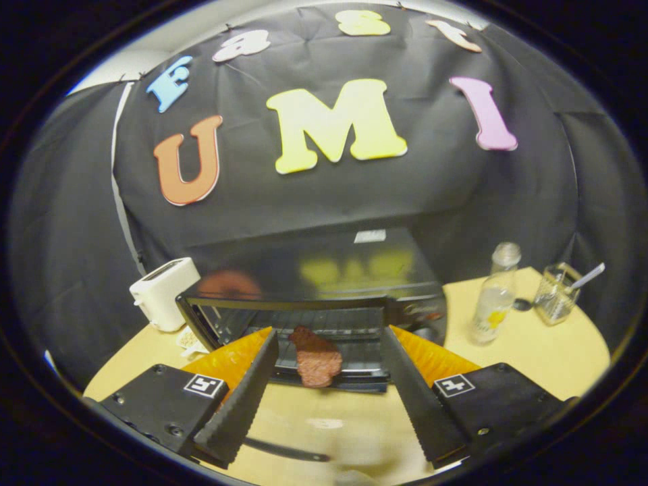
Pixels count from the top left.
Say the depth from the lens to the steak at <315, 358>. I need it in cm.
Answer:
I'd say 27.5 cm.
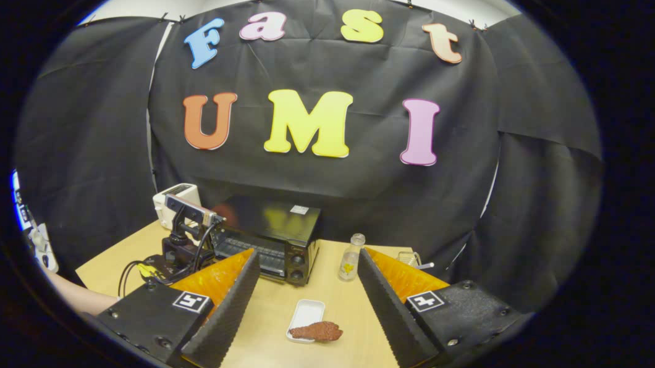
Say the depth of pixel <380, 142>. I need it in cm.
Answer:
I'd say 76.6 cm.
